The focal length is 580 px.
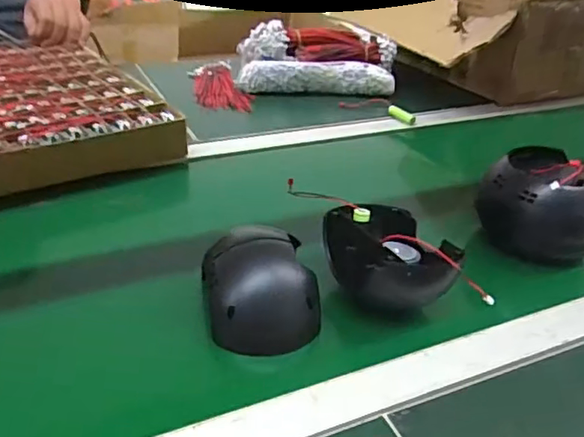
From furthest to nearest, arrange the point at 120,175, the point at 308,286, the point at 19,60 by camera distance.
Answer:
1. the point at 19,60
2. the point at 120,175
3. the point at 308,286

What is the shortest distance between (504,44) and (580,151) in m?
0.357

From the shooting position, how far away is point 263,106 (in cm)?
94.9

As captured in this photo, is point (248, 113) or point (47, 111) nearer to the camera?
point (47, 111)

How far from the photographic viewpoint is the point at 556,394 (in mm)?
436

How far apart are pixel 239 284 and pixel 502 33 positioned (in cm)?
68.6

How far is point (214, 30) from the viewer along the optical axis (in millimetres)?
1592

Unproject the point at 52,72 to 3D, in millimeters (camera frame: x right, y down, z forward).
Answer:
(-360, -220, 868)

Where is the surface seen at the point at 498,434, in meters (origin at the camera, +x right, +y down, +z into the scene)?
(0.145, 0.151, 0.405)

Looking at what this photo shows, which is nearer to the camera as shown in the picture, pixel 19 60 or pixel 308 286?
pixel 308 286

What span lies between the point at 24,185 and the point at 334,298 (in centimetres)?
36.1

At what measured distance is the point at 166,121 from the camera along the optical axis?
0.724 m

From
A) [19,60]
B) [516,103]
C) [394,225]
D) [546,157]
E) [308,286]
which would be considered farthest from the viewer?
[516,103]

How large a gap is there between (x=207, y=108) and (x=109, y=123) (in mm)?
247

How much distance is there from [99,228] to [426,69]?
0.719 m

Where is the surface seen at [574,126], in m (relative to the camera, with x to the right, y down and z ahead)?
(0.543, -0.176, 1.111)

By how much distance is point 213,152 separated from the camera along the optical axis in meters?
0.784

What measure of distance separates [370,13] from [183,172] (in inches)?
22.27

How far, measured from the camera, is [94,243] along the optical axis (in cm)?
68.2

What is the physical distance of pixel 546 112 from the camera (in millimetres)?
1041

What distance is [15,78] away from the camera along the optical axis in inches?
32.47

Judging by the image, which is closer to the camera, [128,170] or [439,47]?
[128,170]

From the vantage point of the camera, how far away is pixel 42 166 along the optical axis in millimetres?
637
